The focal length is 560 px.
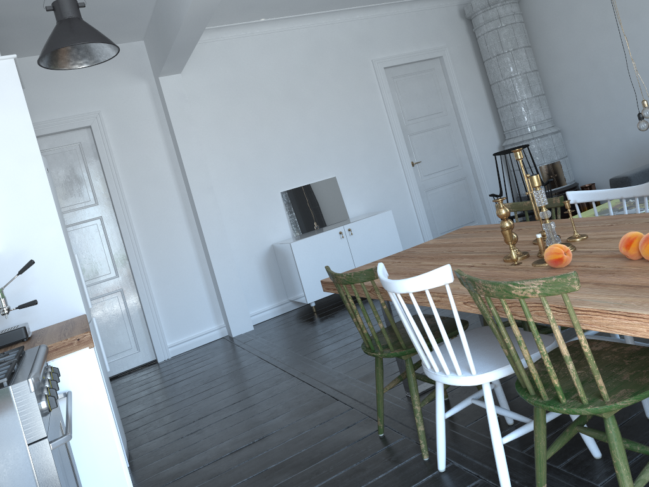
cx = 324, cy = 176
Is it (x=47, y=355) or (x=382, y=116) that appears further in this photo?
(x=382, y=116)

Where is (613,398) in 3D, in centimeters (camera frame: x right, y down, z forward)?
(77, 59, 149)

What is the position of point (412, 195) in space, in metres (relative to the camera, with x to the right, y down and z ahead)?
(1.06, 0.22, 6.71)

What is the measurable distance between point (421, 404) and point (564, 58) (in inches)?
224

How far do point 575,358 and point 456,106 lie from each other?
223 inches

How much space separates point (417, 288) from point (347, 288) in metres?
0.83

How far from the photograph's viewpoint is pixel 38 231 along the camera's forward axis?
10.0ft

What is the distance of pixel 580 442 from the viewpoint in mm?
2104

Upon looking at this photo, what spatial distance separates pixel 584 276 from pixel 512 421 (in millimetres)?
987

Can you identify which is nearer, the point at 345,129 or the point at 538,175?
the point at 538,175

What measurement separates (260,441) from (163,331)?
2718mm

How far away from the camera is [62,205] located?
521 centimetres

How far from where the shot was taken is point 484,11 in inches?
275

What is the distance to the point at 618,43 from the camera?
6.20m

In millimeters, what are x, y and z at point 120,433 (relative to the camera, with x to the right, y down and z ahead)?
(-1143, 1433, 3120)

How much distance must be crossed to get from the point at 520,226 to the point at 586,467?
3.92ft

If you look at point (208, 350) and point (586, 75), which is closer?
point (208, 350)

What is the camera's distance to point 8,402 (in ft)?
5.38

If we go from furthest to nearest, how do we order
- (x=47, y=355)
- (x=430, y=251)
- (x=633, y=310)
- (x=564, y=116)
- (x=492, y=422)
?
(x=564, y=116)
(x=430, y=251)
(x=47, y=355)
(x=492, y=422)
(x=633, y=310)

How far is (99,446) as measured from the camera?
2345mm

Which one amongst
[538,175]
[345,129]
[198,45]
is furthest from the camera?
[345,129]

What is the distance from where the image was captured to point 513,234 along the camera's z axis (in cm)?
218

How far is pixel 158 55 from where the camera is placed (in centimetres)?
523
